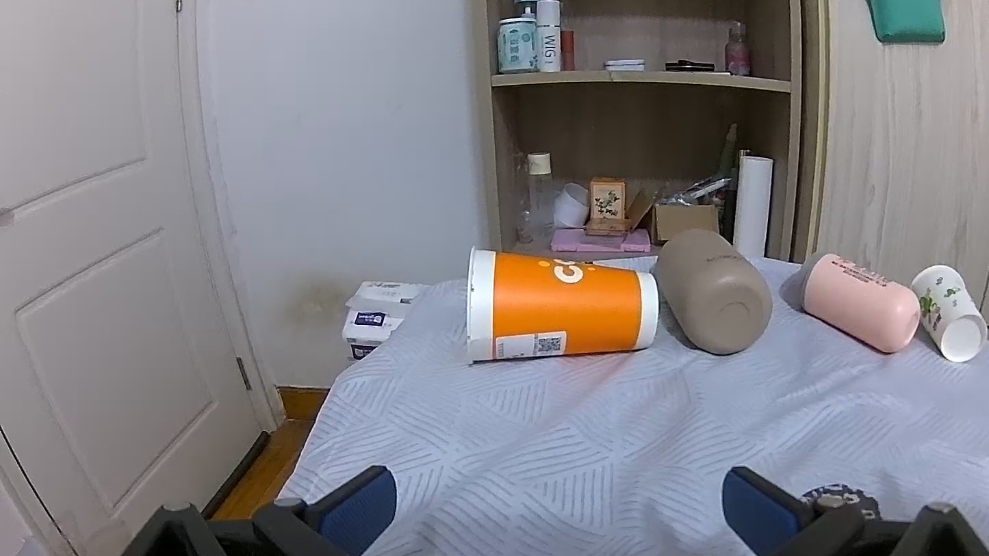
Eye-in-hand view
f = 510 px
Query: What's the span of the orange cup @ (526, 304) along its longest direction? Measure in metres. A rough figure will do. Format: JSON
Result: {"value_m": 0.13}
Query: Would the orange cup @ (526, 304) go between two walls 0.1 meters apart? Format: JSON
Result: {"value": true}
